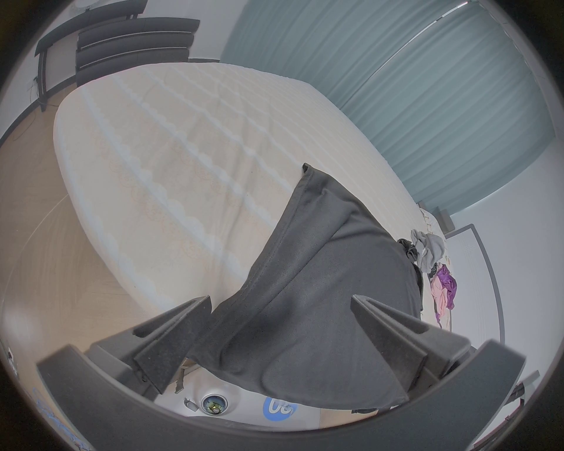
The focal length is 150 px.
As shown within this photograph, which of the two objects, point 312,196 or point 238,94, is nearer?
point 312,196

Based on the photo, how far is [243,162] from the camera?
215 mm

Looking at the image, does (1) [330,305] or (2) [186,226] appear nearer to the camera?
(2) [186,226]

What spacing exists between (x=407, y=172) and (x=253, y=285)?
182.1cm

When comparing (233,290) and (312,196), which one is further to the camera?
(312,196)

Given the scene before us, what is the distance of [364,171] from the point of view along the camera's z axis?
1.674 feet

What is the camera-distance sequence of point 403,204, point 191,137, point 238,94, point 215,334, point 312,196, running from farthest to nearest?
point 403,204 > point 238,94 > point 312,196 > point 191,137 > point 215,334

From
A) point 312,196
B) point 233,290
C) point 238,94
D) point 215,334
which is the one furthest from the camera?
point 238,94

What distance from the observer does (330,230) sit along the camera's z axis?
24.2cm

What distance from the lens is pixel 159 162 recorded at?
0.483 ft

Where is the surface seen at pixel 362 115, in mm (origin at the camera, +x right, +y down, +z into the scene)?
(764, -1043, 1137)

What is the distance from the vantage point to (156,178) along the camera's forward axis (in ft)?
0.458

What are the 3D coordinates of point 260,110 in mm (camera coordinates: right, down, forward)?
(-49, -278, 312)

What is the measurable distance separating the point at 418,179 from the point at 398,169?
0.247 m

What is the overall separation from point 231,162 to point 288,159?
0.120 metres

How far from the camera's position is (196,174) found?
16.9 centimetres

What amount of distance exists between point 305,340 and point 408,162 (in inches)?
70.07

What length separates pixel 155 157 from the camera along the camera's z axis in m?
0.145

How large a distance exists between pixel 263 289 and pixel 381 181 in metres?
0.698

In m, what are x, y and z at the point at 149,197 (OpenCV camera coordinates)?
(-0.142, -0.030, 0.130)

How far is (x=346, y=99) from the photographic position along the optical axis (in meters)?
1.104

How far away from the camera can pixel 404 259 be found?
38.4cm

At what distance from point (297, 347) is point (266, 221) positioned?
0.514 feet
